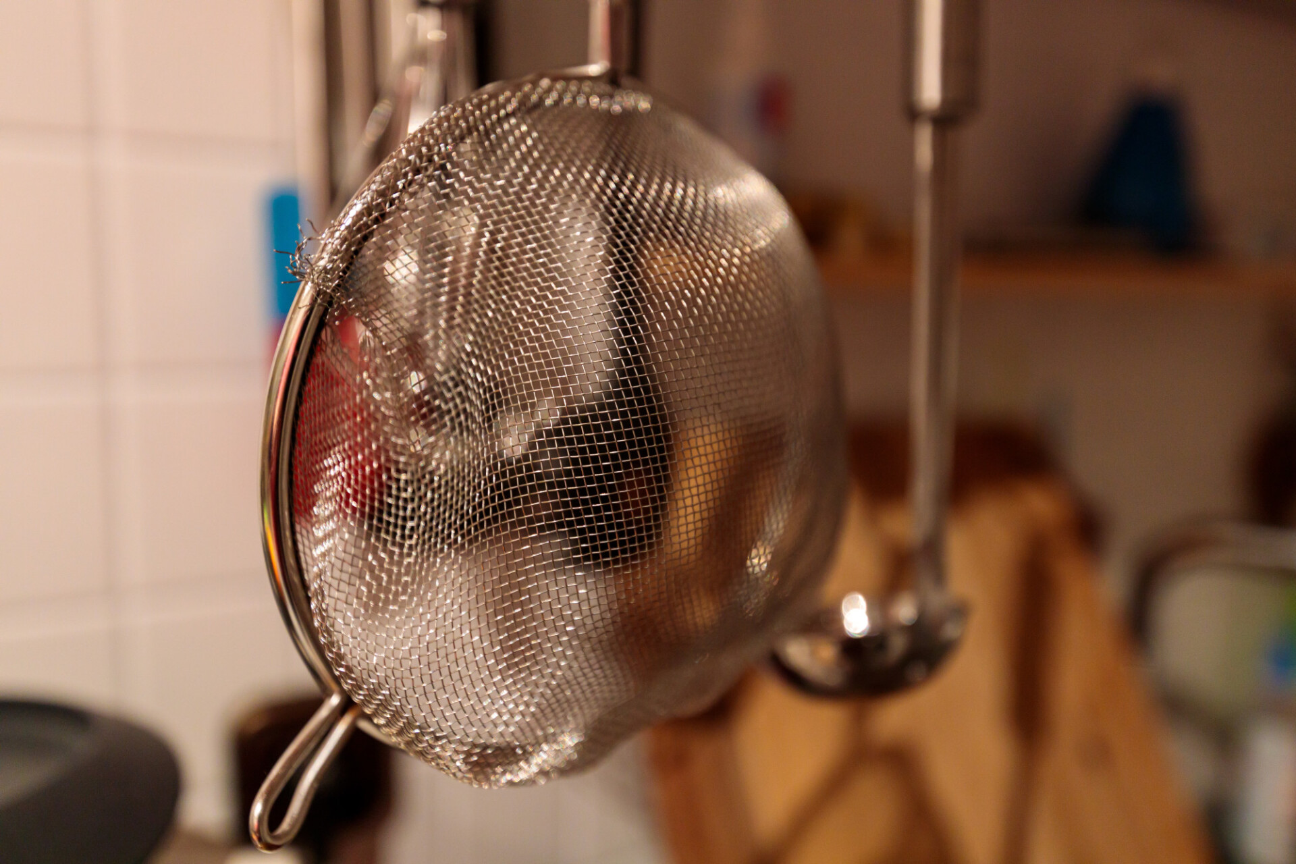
Tell me how far into the scene the metal mesh strainer sits, measured from the camera. I need it in centimeters. Leave out the unit. 26.3
How far off is the spot at x=547, y=214 from whoever took this picture in centimeters? Leave out the unit. 27.1
Is the spot at x=682, y=260 located more distant from the camera compared to the looped wire handle near x=291, y=759? Answer yes or no. Yes.
What is the direct line distance between the looped wire handle near x=291, y=759 and the metal mesh strainer near x=549, y=433 in centimeters? Leave out the unit. 8.4
Guess how far the spot at x=601, y=503 is from the lens. I need it in centimeters. Leave out the unit. 26.5
Calculate the distance from the spot at x=547, y=214 to the spot at x=682, y=260. I need it in centimeters. Leave out the unit. 3.2
Distance from the spot at x=371, y=317 to the spot at x=601, y=503 in centimeters? Leave out the unit. 6.3
Please report the distance between the lens and the spot at x=371, y=317. I need it in centimeters. Leave out the unit. 25.5
